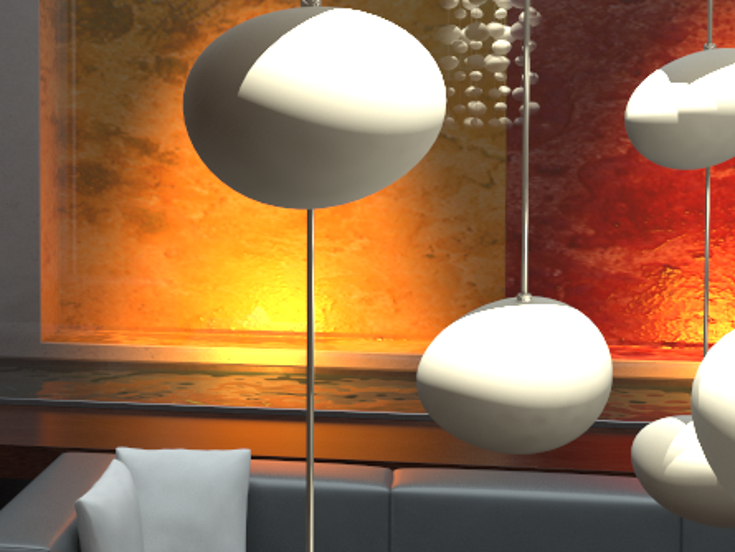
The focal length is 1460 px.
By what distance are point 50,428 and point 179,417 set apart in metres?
0.46

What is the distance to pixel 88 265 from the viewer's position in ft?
16.9

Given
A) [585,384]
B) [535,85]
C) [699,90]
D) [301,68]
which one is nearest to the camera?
[301,68]

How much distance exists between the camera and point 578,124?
4.98 m

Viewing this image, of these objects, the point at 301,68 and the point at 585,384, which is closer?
the point at 301,68

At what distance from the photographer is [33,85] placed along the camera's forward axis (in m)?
5.07

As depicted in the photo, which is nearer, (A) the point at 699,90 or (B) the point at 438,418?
(B) the point at 438,418

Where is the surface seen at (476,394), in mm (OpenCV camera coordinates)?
(41, 45, 580)

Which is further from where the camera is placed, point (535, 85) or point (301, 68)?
point (535, 85)

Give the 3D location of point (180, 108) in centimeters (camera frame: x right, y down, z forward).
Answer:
(-65, -58, 505)

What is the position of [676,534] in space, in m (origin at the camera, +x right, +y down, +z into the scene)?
(0.80, 0.67, 4.02)

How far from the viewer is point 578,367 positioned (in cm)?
59

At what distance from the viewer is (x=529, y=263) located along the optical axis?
5041 millimetres

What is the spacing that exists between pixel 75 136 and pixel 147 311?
2.20 feet

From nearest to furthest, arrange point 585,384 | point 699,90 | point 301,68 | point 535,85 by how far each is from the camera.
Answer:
point 301,68
point 585,384
point 699,90
point 535,85

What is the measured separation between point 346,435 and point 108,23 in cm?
163

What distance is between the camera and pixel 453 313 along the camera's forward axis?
508 cm

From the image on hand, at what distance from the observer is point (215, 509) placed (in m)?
3.96

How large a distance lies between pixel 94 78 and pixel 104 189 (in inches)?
15.4

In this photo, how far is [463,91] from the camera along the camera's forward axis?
4.98 m

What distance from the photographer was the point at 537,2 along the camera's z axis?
16.2 ft

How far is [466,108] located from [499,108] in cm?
11

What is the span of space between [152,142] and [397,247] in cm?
92
